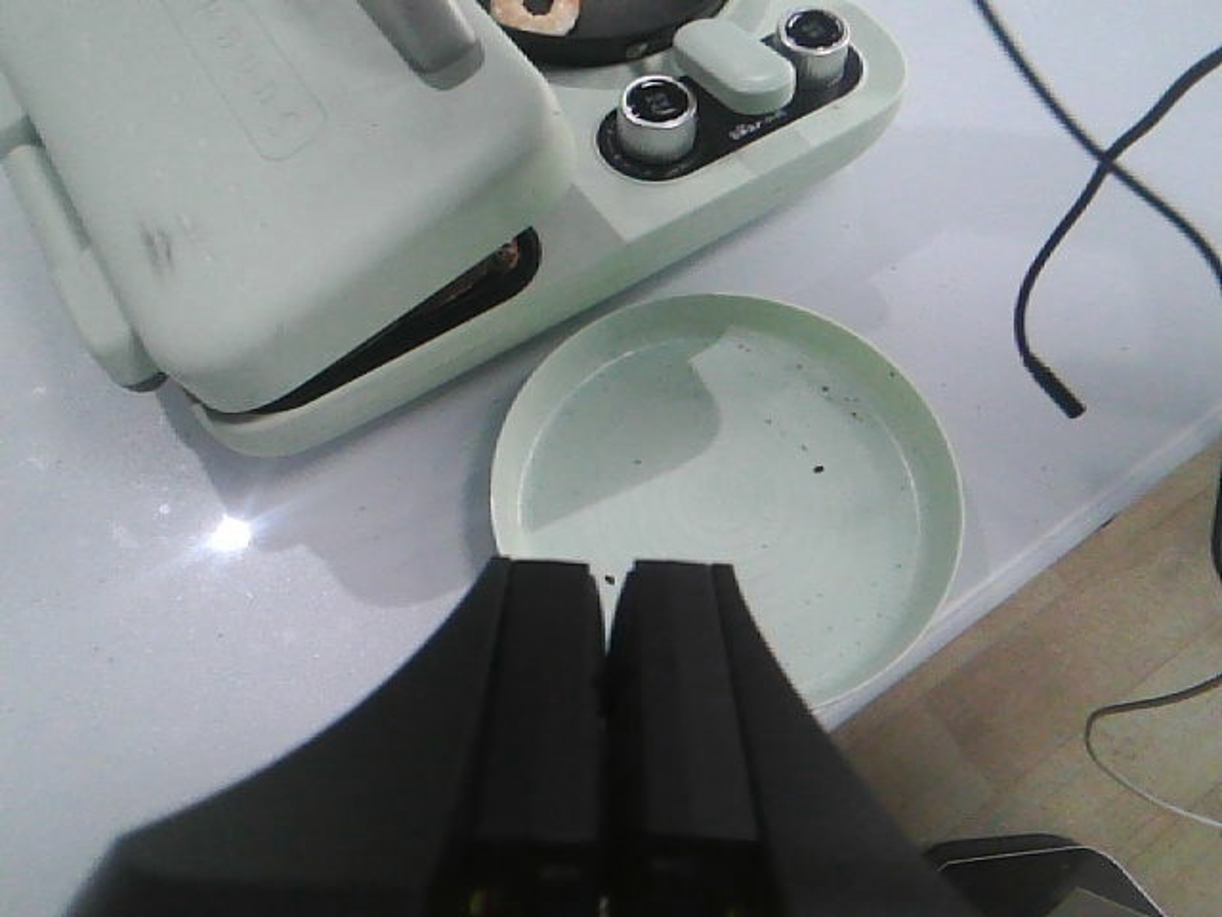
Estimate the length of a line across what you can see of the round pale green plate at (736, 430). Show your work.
Physical span ≈ 18.3 cm
Edges: (529, 378), (951, 572)
Span in pixels = √((951 - 529)² + (572 - 378)²) = 464 px
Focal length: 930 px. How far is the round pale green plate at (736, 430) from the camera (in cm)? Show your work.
Distance = focal length · physical span / span in pixels = 930 · 18.3 / 464 = 36.7 cm
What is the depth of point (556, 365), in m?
0.399
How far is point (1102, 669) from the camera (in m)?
1.140
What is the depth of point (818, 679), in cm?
34.5
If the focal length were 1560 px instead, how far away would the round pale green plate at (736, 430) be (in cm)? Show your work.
Distance = focal length · physical span / span in pixels = 1560 · 18.3 / 464 = 61.5 cm
